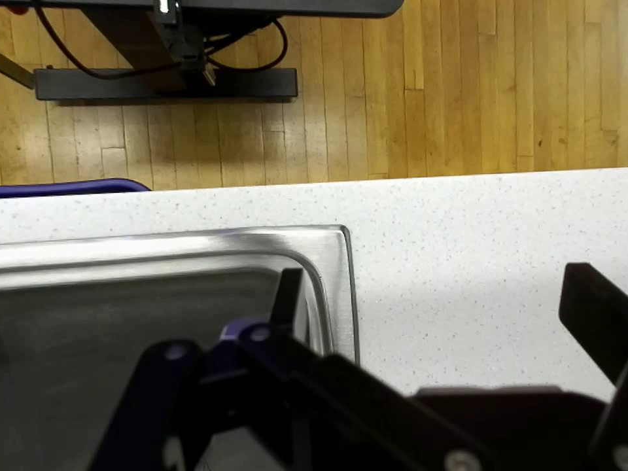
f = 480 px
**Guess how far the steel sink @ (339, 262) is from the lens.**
48.5 cm.

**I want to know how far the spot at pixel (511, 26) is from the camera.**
140.0 cm.

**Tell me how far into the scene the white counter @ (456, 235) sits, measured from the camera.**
51.3 cm.

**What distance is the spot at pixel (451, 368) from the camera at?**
52.6 cm.

